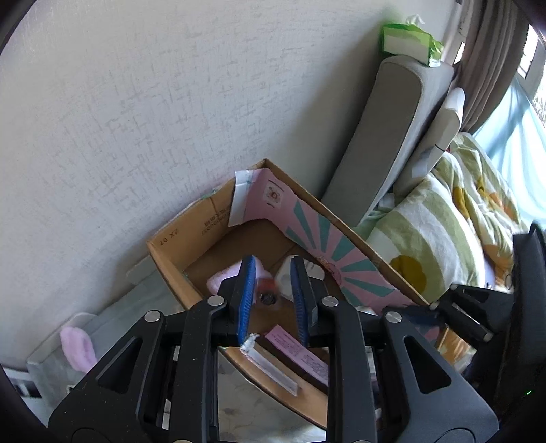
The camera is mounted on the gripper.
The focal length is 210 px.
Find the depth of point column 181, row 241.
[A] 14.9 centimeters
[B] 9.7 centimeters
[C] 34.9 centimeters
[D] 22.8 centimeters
[D]
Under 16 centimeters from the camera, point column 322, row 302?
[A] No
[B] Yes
[B]
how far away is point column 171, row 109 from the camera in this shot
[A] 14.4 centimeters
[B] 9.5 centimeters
[A]
